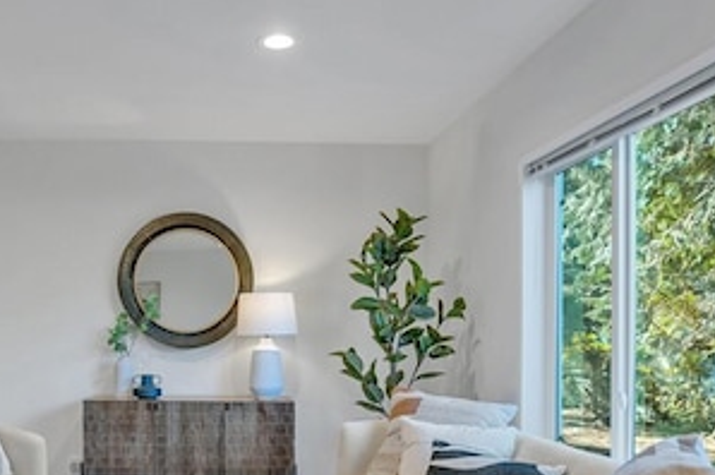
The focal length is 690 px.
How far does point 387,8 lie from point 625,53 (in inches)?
35.3

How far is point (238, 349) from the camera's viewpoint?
4542 mm

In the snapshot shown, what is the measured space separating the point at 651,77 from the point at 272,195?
2.57m

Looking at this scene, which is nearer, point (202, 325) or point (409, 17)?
point (409, 17)

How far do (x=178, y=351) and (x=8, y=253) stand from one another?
1.32 meters

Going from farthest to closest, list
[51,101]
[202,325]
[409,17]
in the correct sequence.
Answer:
[202,325] > [51,101] > [409,17]

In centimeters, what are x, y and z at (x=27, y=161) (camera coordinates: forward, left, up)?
(443, 223, 51)

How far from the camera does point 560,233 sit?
11.8 ft

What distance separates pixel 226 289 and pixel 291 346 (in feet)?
1.93

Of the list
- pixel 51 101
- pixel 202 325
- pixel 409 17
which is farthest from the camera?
pixel 202 325

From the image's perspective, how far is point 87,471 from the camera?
385 centimetres

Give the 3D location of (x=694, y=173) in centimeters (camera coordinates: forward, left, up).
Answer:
(273, -114, 19)

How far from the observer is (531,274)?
3.64 m

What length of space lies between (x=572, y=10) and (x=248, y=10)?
1313 mm

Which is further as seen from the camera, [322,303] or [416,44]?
[322,303]

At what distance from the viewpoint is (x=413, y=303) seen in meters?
3.96

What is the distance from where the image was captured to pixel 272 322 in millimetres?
4261

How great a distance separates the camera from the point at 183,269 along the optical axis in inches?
178

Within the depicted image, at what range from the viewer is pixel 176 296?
4.48m

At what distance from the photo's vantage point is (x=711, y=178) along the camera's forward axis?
8.70 feet

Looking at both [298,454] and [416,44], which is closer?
[416,44]

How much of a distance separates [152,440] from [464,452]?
213 centimetres

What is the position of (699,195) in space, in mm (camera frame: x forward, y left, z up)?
(2699, -1145, 117)
